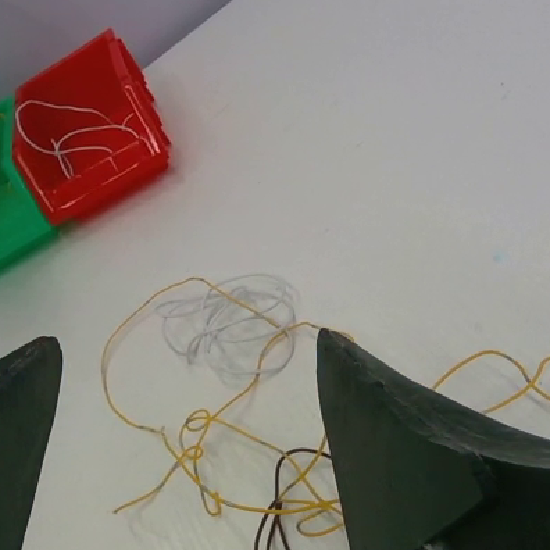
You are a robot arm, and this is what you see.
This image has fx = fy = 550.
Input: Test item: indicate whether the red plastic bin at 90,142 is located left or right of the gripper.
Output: left
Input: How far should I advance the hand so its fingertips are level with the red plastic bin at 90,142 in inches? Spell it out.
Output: fifteen inches
